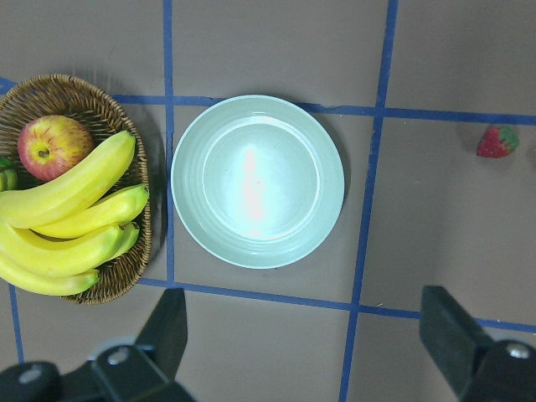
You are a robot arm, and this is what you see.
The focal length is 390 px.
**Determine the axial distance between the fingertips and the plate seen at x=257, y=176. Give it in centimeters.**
29.8

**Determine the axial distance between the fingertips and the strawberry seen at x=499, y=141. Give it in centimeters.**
24.4

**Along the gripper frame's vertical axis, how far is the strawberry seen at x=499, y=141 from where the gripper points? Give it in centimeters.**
up 4.8

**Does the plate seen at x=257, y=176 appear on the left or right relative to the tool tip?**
left

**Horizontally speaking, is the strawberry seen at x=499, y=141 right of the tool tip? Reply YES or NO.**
YES

